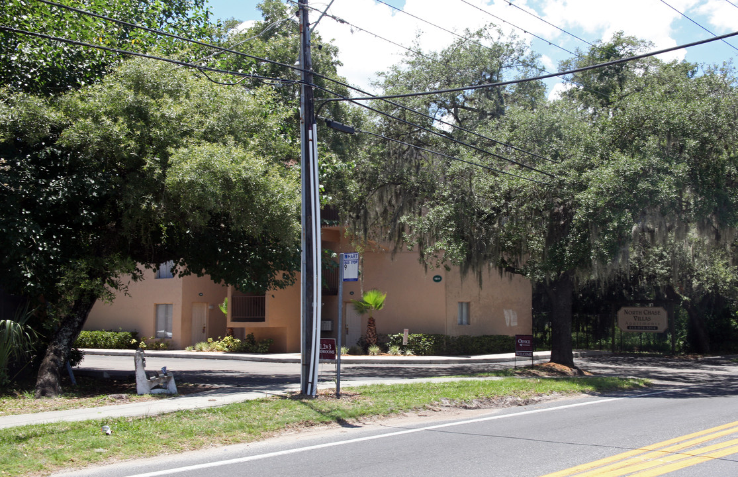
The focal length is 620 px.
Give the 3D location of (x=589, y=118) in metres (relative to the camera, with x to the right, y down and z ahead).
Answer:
(7.11, -3.88, 20.14)

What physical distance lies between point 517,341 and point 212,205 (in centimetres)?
1049

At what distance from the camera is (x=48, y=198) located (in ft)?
38.8

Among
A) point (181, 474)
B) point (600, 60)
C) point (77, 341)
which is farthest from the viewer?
point (77, 341)

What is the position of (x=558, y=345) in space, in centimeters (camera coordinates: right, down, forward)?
(566, 320, 1867)

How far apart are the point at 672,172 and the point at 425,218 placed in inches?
246

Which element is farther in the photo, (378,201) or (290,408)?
(378,201)

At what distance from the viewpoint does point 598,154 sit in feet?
51.1

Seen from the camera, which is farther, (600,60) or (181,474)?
(600,60)

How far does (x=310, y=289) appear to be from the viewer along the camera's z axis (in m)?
11.7

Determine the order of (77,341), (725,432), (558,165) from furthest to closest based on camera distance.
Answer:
(77,341) > (558,165) > (725,432)

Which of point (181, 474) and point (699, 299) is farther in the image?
point (699, 299)

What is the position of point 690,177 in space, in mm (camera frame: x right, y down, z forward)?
(7511, -1414, 14570)

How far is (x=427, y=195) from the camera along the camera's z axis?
19109 mm

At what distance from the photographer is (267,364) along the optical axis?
74.6 feet

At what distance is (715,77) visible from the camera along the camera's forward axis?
1617 centimetres

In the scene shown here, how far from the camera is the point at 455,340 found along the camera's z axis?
2692 centimetres

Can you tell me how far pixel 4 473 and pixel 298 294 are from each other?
70.2ft

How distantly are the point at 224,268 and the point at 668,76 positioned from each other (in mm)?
14555

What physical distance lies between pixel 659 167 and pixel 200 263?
1082 centimetres

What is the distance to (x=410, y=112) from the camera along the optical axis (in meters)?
20.1

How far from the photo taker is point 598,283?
1091 inches

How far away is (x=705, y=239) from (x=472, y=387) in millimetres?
8737
